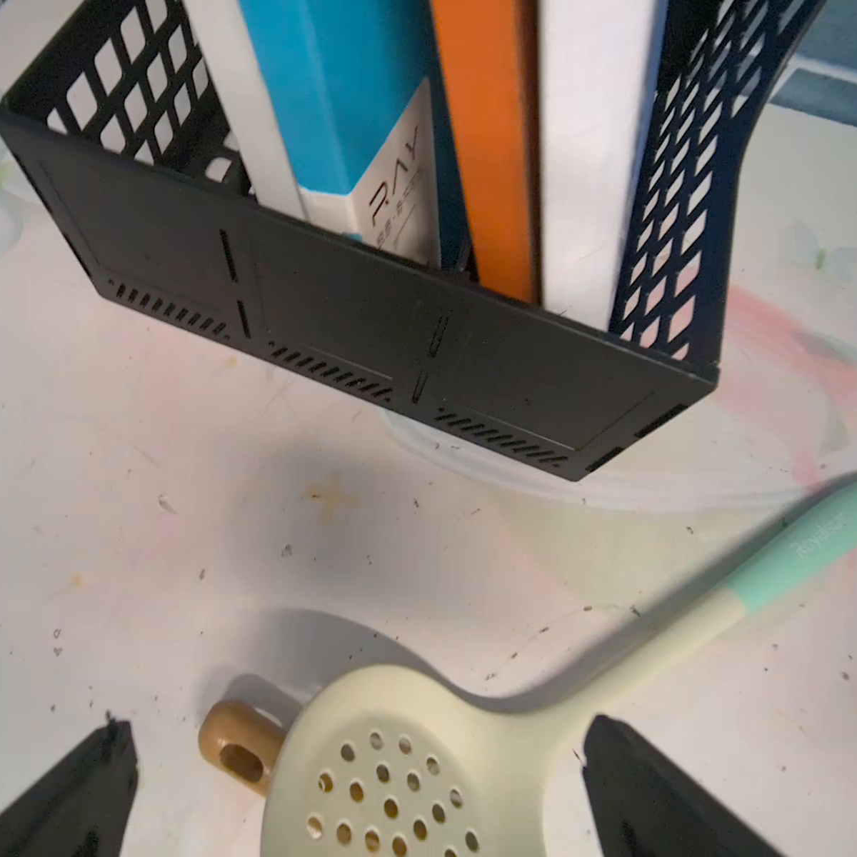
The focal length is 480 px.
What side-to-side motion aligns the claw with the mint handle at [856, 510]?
0.233 metres to the right

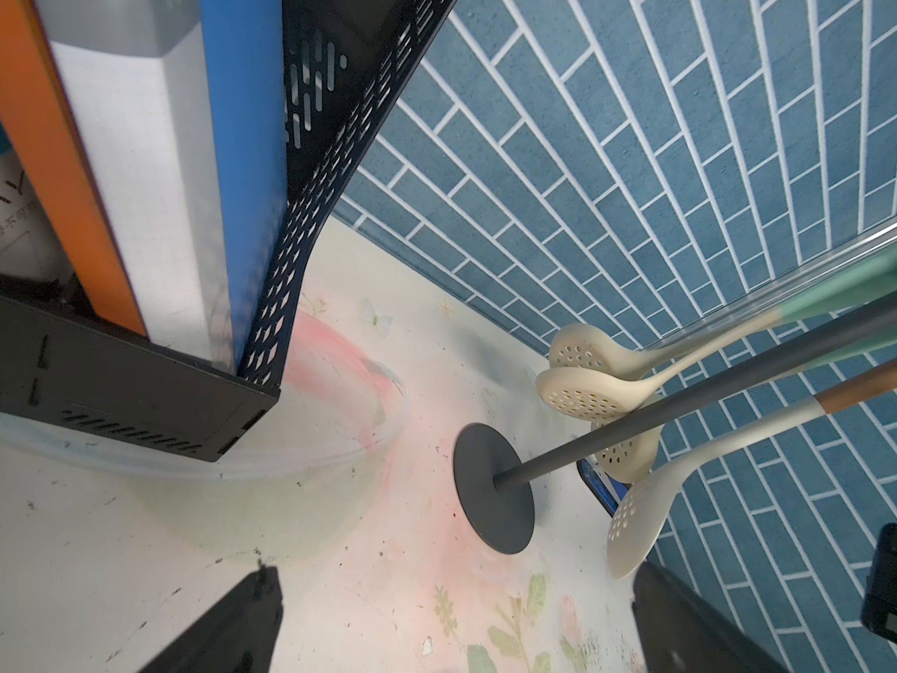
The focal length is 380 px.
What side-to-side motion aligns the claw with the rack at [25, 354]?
0.172 metres to the left

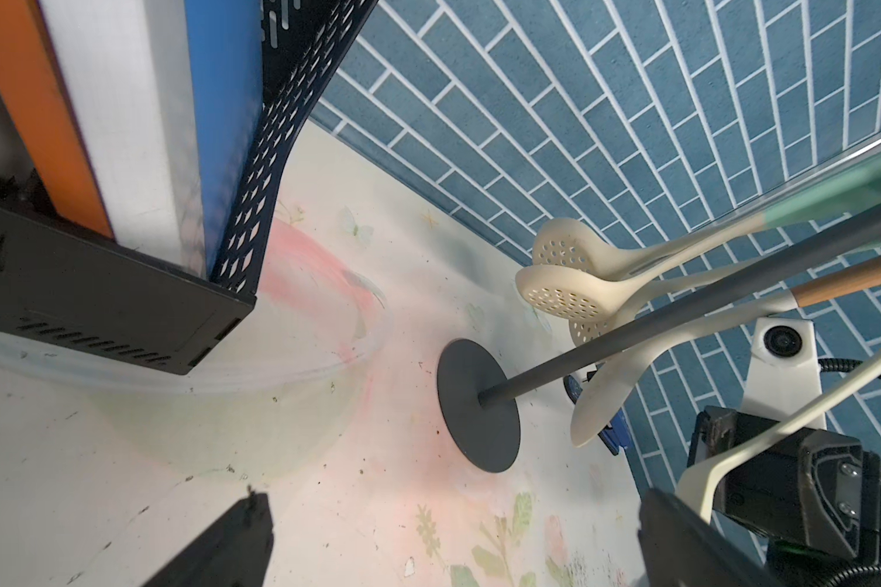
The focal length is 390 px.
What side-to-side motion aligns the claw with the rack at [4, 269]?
0.175 metres to the left

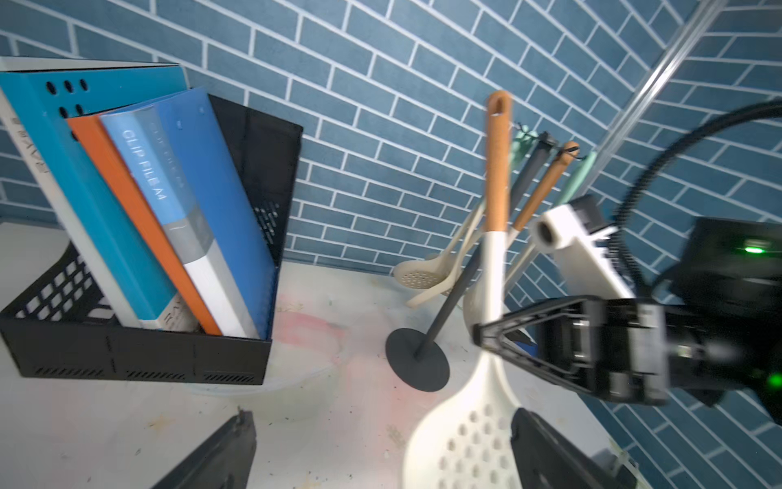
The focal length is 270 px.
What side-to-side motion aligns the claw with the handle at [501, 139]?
0.081 metres to the right

